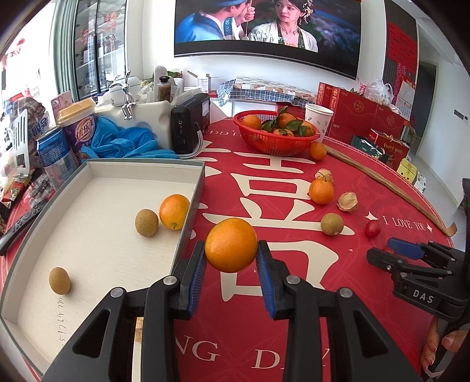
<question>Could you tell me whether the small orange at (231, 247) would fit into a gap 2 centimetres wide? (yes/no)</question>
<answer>No</answer>
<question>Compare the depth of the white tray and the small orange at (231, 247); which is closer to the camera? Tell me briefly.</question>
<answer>The small orange.</answer>
